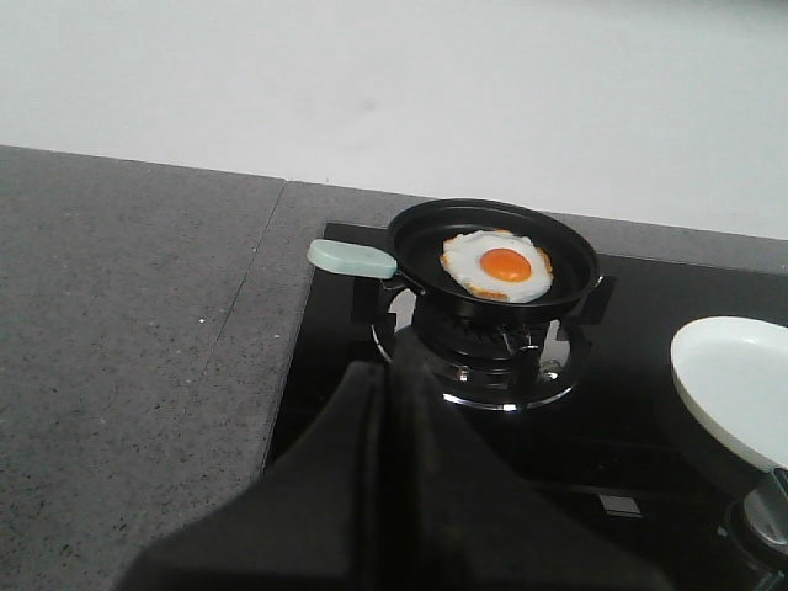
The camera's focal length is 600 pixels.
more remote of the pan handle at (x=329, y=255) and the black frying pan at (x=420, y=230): the black frying pan
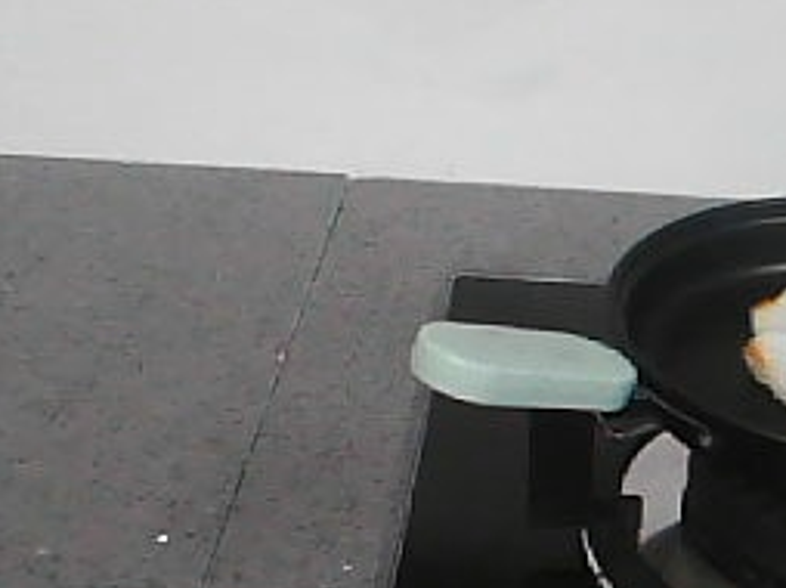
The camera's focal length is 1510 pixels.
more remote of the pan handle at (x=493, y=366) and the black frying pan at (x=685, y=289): the black frying pan
